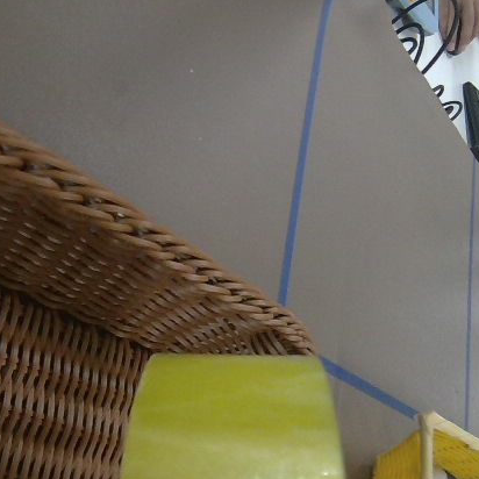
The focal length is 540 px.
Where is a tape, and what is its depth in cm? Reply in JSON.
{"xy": [234, 449], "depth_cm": 12.0}
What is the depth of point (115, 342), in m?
0.262
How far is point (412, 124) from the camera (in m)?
0.602
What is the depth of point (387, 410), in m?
0.489
